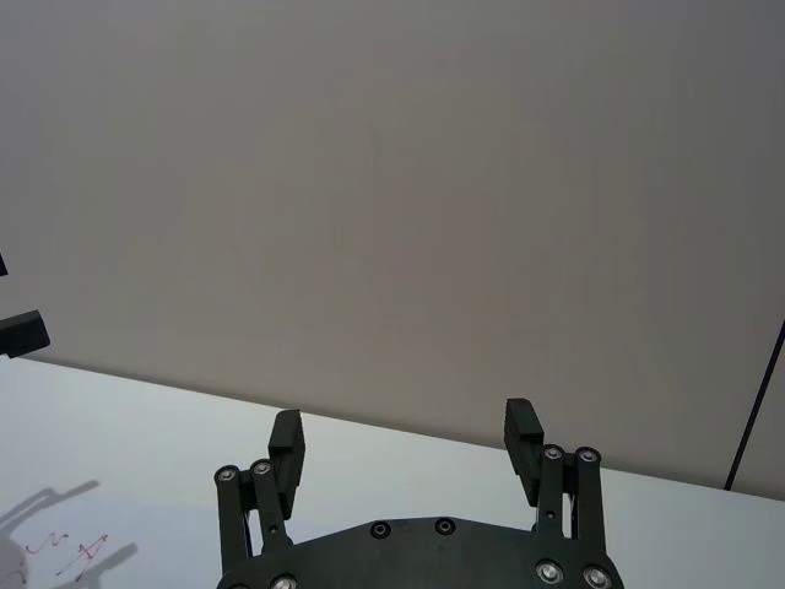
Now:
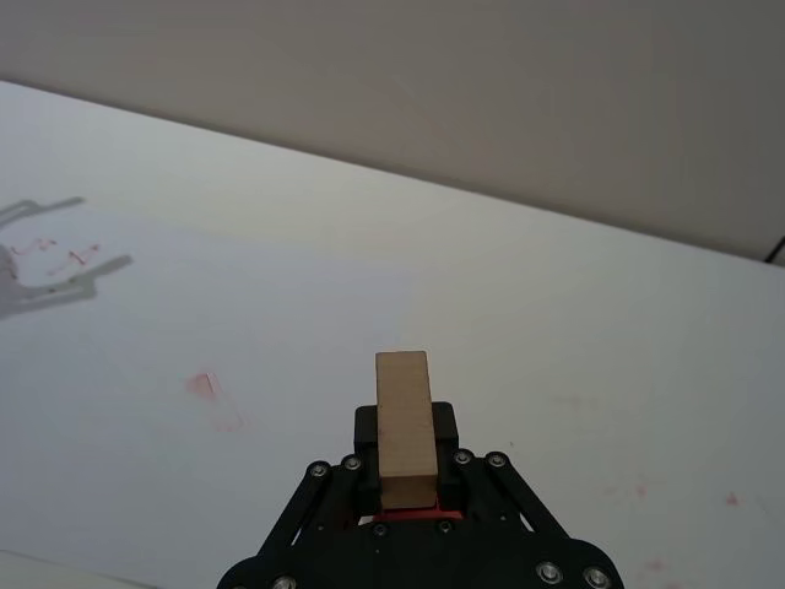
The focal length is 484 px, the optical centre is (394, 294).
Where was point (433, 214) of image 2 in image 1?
[413, 470]
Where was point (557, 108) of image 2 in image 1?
[510, 370]
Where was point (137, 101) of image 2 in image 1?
[153, 373]
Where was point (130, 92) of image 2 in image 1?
[148, 366]
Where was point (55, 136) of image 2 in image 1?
[79, 417]
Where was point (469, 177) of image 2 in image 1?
[444, 426]
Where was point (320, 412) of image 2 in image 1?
out of view
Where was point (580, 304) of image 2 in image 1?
hidden
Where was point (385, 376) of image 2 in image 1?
out of view
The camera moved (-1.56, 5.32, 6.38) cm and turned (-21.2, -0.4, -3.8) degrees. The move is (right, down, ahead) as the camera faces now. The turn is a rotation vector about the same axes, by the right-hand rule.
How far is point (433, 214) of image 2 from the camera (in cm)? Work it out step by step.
Match in image 1: (413, 470)
Lens distortion: small
With the camera's turn undone = (413, 470) rotated by (21.2, 0.4, 3.8) degrees = (410, 285)
Shift in y = 285 − 214 = 71 px
Pixels from centre = 285 − 294 = -9 px
Depth = (focal length × move down − pixels from centre × move ahead) ÷ shift = (484 × 5.32 − (-9) × 6.38) ÷ 71 = (2574.88 − (-57.42)) ÷ 71 = 2632.3 ÷ 71 = 37.1 cm
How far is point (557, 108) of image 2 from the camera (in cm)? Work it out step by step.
Match in image 1: (510, 370)
Lens distortion: small
With the camera's turn undone = (510, 370) rotated by (21.2, 0.4, 3.8) degrees = (515, 197)
Shift in y = 197 − 108 = 89 px
Pixels from centre = 197 − 294 = -97 px
Depth = (focal length × move down − pixels from centre × move ahead) ÷ shift = (484 × 5.32 − (-97) × 6.38) ÷ 89 = (2574.88 − (-618.86)) ÷ 89 = 3193.74 ÷ 89 = 35.9 cm
